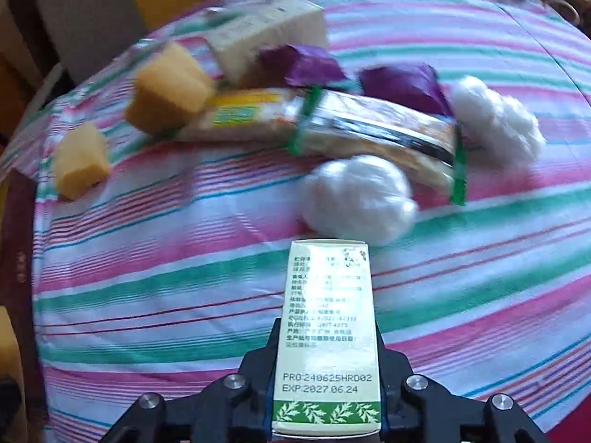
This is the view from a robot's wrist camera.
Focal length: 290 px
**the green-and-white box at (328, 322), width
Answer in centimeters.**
3.0 cm.

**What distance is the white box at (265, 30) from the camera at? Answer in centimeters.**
17.5 cm.

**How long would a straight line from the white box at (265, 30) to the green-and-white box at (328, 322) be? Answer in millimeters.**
221 mm.

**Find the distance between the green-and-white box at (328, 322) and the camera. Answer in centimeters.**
9.0 cm.

